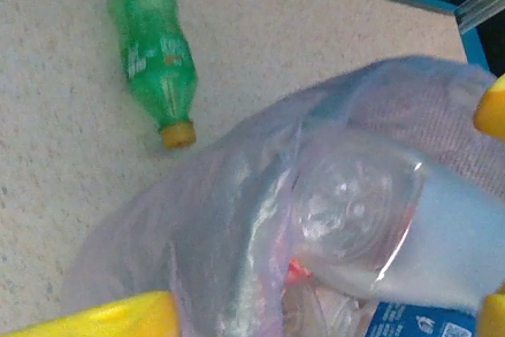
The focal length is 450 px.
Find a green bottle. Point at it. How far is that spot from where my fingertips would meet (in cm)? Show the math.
Where the fingertips would meet: at (325, 317), depth ≈ 9.3 cm
Green bottle: at (154, 50), depth ≈ 38.4 cm
Ahead = object depth - fingertip depth = 38.4 - 9.3 = 29.1 cm
Right of the fingertips ≈ -14.3 cm
Down from the fingertips ≈ -12.3 cm
Distance = √(ahead² + right² + down²) = √(29.1² + (-14.3)² + (-12.3)²) = 34.7 cm
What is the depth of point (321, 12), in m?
0.604
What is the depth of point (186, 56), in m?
0.401
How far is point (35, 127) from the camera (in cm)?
36.6
